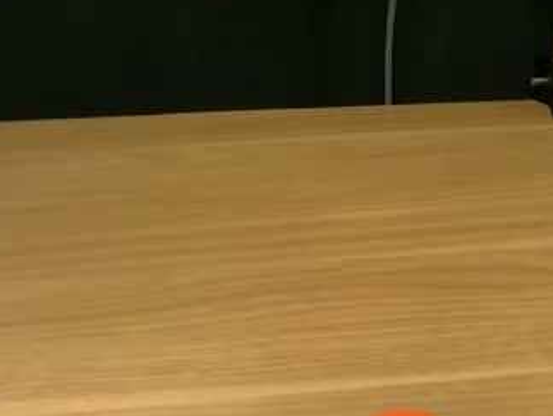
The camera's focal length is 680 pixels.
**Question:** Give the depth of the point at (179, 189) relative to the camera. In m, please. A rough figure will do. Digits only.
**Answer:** 0.49

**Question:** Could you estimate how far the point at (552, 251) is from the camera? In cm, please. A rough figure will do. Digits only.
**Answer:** 39

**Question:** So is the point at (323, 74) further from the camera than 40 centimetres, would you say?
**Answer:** yes

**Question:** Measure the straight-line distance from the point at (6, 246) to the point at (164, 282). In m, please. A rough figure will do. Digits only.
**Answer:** 0.11

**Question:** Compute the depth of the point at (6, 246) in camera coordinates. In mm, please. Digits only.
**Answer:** 431

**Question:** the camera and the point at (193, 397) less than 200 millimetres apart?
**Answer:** no

